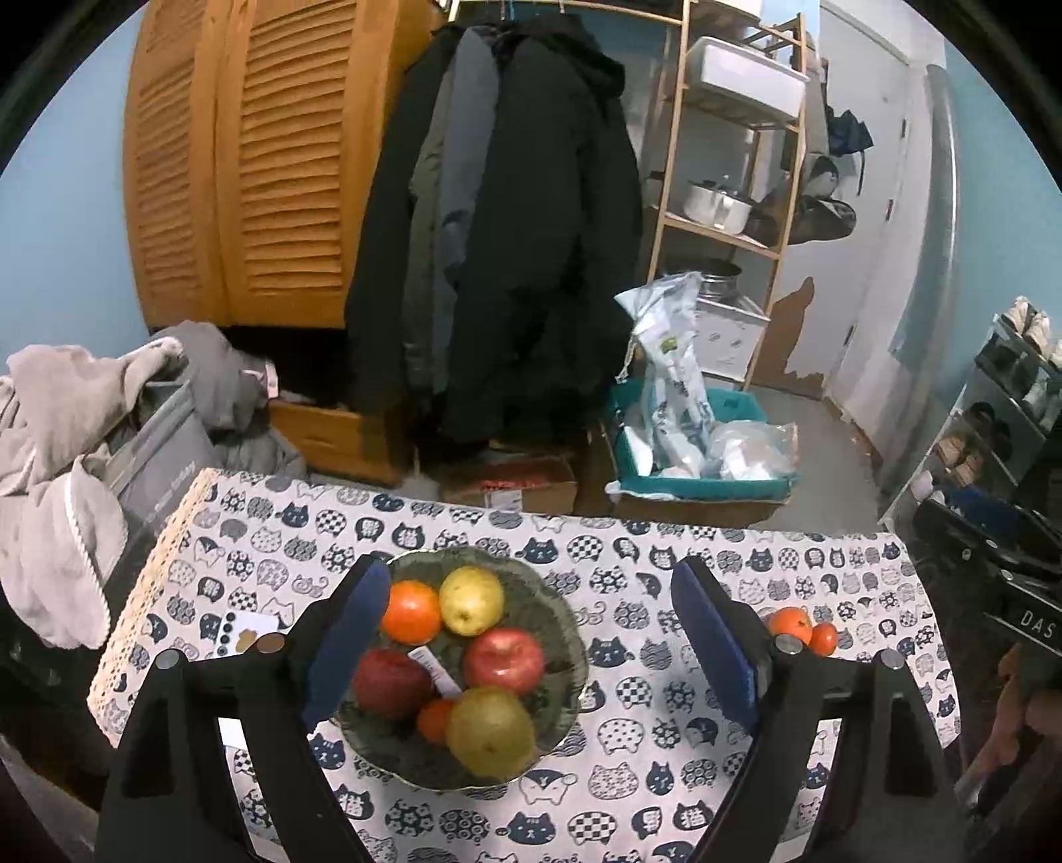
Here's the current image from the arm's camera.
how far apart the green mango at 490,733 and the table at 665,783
17.8 cm.
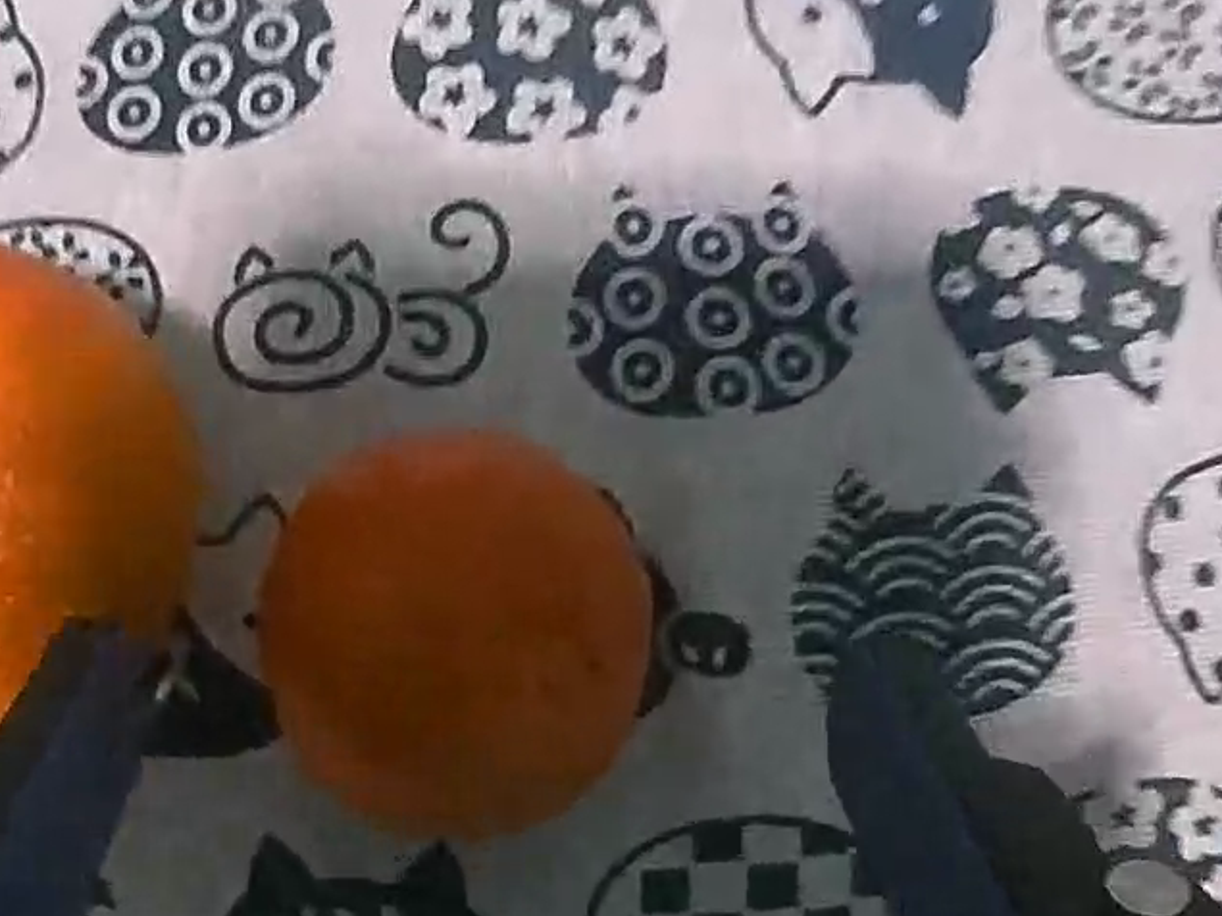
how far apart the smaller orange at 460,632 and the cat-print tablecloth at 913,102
10.6 cm.
